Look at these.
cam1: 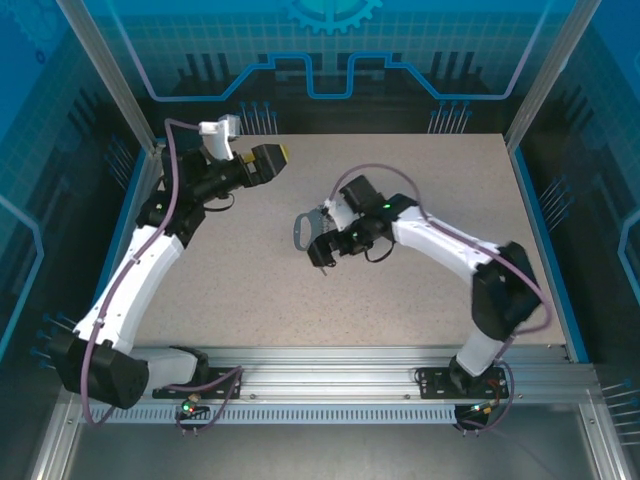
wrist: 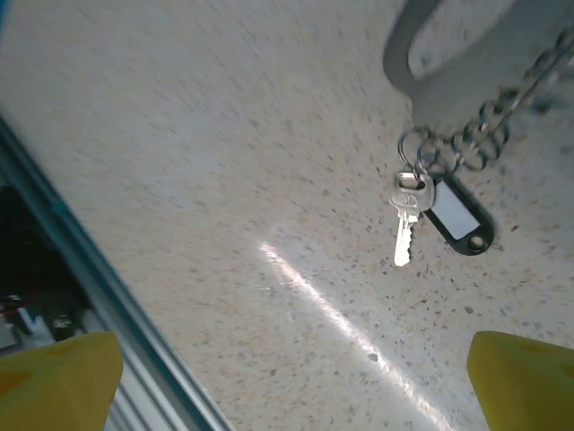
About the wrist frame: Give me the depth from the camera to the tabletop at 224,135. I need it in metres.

About 0.259 m.

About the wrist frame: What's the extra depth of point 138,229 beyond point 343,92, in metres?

About 0.096 m.

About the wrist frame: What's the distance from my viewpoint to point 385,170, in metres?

About 0.203 m.

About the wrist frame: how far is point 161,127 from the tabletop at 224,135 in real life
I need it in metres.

About 0.067 m.

